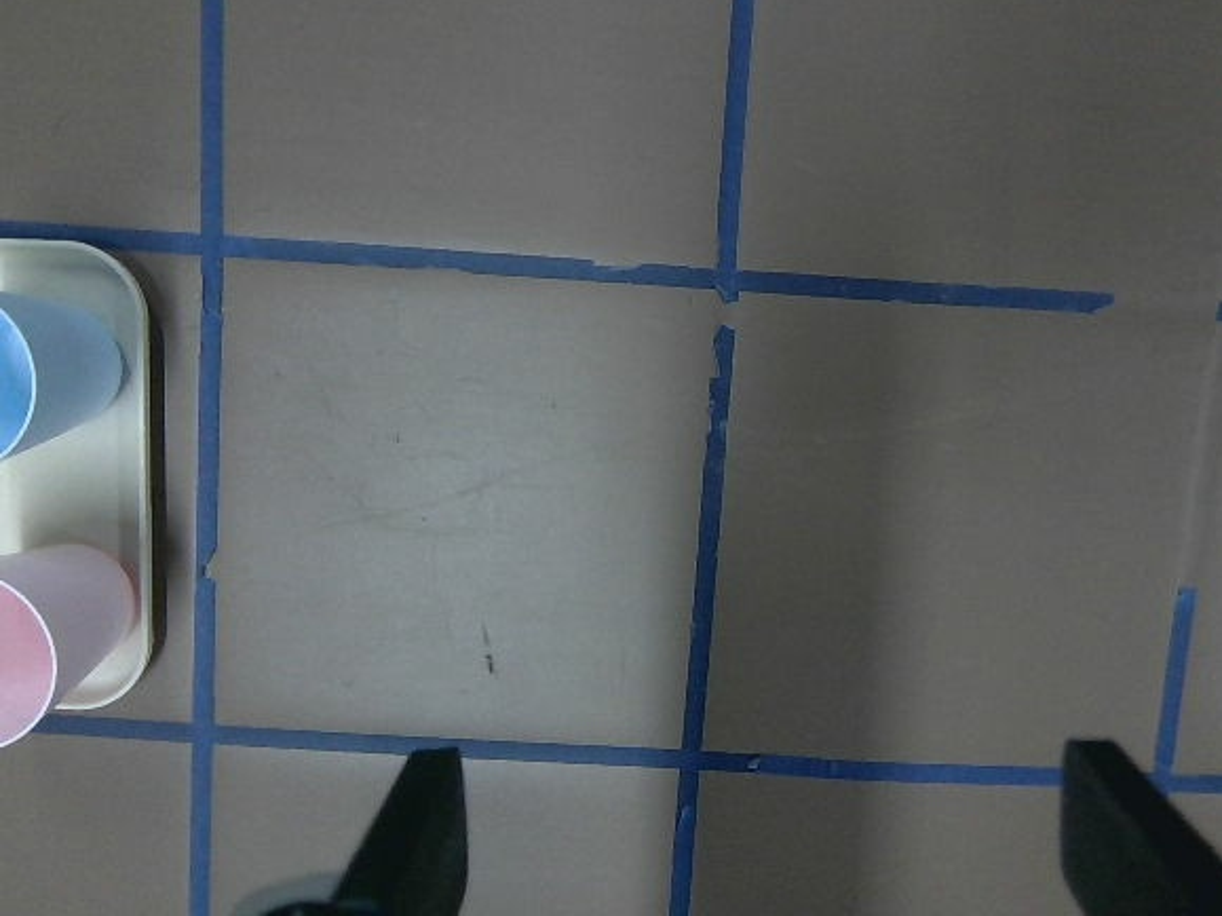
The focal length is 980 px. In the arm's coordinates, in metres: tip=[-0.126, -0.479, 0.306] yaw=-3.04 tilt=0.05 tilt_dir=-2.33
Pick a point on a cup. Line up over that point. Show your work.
Cup: pixel (68, 598)
Spot straight below the gripper: (687, 480)
Offset right in the picture ≈ -0.264 m
Offset up in the picture ≈ -0.034 m
Picture right, in the arm's axes = (cos(yaw), sin(yaw)) = (cos(-3.04), sin(-3.04)) = (-0.995, -0.101)
Picture up, in the arm's axes = (-sin(yaw), cos(yaw)) = (0.101, -0.995)
Move = offset right * picture right + offset up * picture up = -0.264 * (-0.995, -0.101) + (-0.034) * (0.101, -0.995) = (0.259, 0.060) m
New position = tip + move = (-0.126, -0.479) + (0.259, 0.060) = (0.133, -0.419) m
Distance to move = sqrt(0.259^2 + 0.060^2) = 0.266 m
Lined up already (within 0.02 m)? 0.266 >= 0.02, so no
